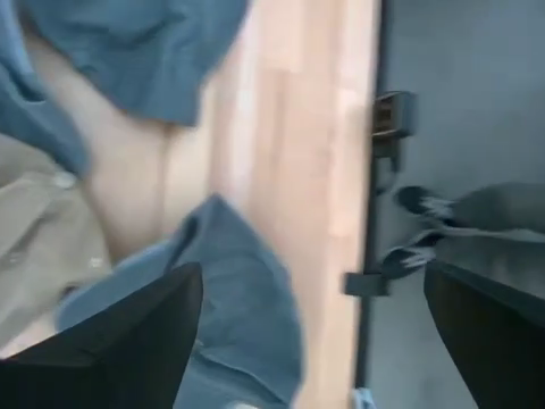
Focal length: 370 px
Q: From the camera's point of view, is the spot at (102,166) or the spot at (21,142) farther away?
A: the spot at (102,166)
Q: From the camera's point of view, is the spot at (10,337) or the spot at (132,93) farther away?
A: the spot at (132,93)
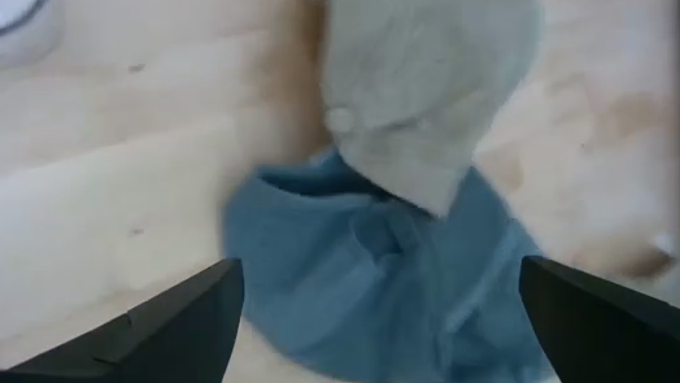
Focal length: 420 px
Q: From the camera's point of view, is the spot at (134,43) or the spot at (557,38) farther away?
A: the spot at (557,38)
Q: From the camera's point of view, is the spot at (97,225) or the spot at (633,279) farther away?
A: the spot at (633,279)
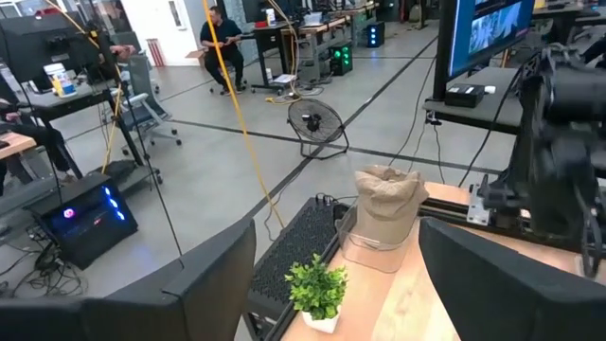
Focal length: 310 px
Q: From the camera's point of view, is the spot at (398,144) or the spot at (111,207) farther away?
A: the spot at (398,144)
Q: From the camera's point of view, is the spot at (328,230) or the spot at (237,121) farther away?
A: the spot at (237,121)
